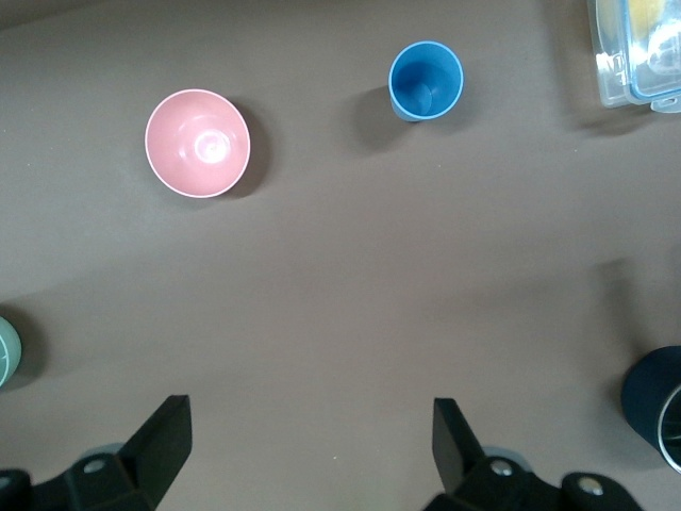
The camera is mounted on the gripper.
Would the pink bowl go between two walls 10 inches apart? True or false?
True.
